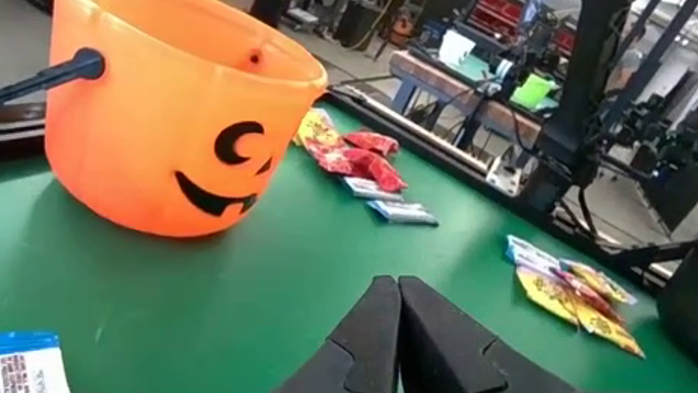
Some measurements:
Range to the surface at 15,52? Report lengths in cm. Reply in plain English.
246.1 cm or so.
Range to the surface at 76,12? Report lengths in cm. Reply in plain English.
25.4 cm or so.
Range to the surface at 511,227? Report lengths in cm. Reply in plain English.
65.8 cm or so.
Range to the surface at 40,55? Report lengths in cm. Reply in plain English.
255.2 cm or so.
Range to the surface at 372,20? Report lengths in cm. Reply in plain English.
545.1 cm or so.
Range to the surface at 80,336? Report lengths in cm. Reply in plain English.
24.5 cm or so.
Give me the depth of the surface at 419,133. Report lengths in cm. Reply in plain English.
The surface at 419,133 sits about 82.4 cm away.
